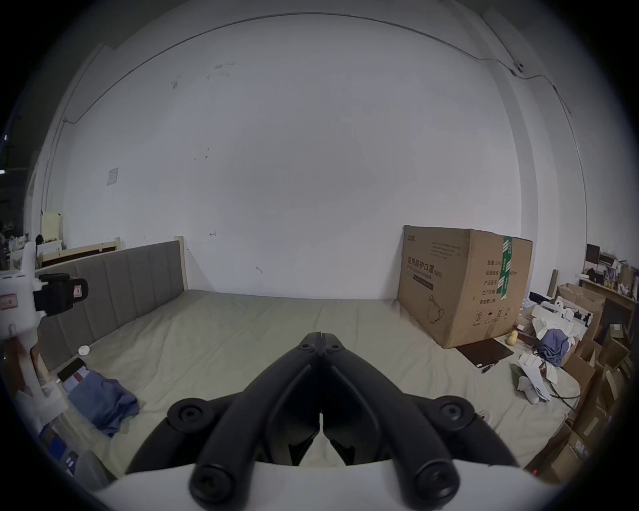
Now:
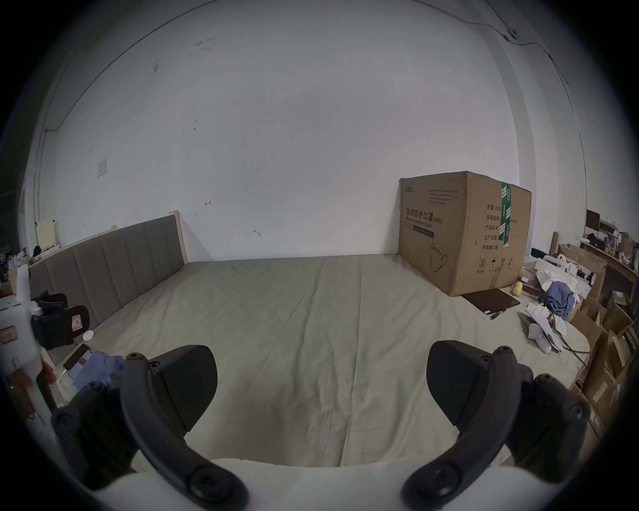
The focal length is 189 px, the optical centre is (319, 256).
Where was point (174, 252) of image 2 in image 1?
[175, 277]
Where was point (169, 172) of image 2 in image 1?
[178, 196]
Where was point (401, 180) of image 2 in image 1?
[405, 227]
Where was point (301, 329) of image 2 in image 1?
hidden
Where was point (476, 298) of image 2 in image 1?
[470, 350]
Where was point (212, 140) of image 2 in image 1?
[223, 171]
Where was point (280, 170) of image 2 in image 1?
[287, 210]
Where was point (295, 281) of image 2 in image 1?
[293, 326]
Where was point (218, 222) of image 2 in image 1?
[222, 254]
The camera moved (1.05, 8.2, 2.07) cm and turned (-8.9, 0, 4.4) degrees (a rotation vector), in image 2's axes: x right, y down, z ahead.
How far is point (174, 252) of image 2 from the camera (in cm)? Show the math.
Same point in image 1: (175, 277)
Lens distortion: too large to triangulate
Estimated depth ≈ 102.7 cm
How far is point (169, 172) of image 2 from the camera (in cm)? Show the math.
Same point in image 1: (178, 196)
Lens distortion: too large to triangulate
Estimated depth ≈ 99.9 cm
